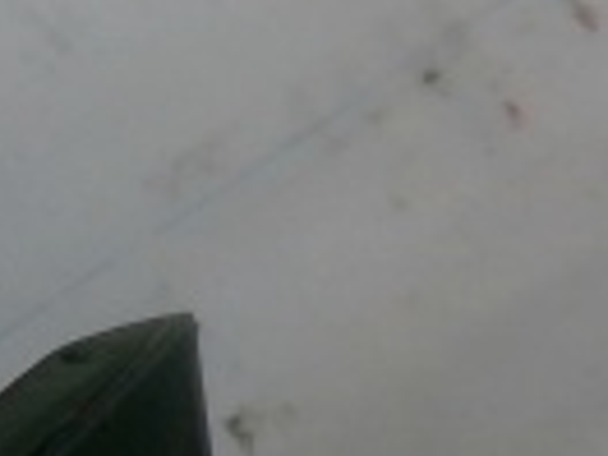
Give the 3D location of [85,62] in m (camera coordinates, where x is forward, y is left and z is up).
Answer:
(0.209, 0.040, 0.031)

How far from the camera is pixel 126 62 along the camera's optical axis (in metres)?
0.208

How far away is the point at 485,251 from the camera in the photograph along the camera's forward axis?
19.0 cm

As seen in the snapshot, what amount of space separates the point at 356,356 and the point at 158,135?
2.24 inches

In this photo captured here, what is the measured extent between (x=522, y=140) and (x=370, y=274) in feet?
0.128

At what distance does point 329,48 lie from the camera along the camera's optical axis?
200 mm

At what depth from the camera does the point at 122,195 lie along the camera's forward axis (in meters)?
0.206

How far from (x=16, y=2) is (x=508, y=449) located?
12.8 cm

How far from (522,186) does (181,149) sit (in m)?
0.066

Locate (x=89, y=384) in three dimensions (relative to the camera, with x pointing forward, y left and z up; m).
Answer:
(0.085, 0.016, -0.013)

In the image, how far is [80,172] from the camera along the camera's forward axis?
0.208 m

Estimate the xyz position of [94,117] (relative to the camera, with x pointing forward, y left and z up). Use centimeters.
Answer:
(20.8, 3.8, 2.1)

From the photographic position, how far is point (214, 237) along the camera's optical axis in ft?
0.660

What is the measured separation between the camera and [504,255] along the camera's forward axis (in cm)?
18.9

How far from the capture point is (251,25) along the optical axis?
8.02 inches

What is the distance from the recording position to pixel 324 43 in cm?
20.0

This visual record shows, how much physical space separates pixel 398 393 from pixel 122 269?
0.189 feet
